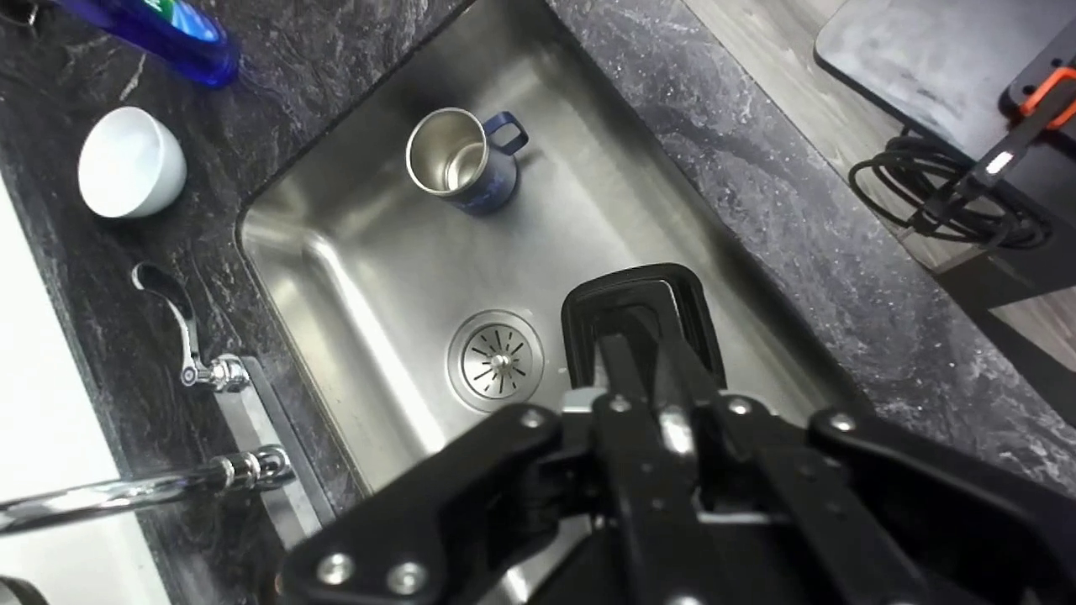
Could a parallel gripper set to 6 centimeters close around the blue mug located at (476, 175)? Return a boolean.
False
